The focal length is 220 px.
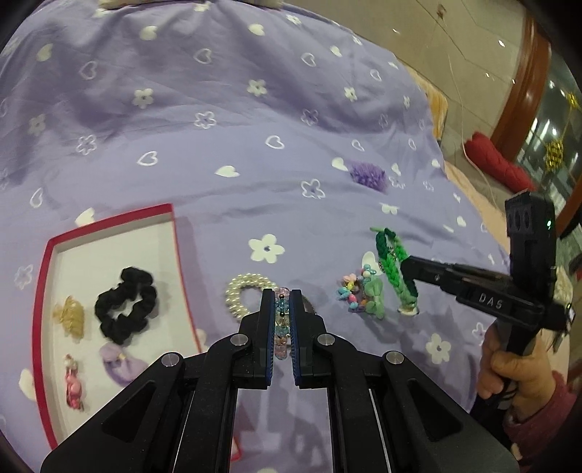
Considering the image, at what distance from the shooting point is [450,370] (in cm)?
18.1

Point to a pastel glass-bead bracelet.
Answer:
(282, 320)

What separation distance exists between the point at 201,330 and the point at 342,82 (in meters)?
0.602

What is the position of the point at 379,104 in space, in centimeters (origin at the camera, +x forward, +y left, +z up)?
(51.0, -28.2, 38.3)

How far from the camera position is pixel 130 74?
262 millimetres

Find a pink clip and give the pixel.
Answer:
(73, 385)

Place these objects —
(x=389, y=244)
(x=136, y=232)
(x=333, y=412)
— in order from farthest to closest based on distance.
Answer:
1. (x=136, y=232)
2. (x=389, y=244)
3. (x=333, y=412)

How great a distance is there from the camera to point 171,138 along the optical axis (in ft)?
1.139

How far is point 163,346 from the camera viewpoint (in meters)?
0.177

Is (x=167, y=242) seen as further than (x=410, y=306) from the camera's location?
Yes

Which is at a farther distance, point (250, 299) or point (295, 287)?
point (295, 287)

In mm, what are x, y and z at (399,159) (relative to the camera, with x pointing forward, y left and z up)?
(574, -356, 241)

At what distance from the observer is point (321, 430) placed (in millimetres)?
139

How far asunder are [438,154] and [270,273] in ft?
2.584

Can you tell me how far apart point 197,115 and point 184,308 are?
36.5 centimetres

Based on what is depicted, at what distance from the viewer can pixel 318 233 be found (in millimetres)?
306

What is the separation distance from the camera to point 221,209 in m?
0.297

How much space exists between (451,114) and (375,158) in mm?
1026

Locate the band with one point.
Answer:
(394, 265)

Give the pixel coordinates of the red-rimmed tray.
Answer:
(170, 233)

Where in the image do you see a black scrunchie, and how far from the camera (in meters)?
(125, 309), 0.189 meters

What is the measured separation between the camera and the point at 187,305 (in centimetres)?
18.7

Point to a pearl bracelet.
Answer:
[243,295]
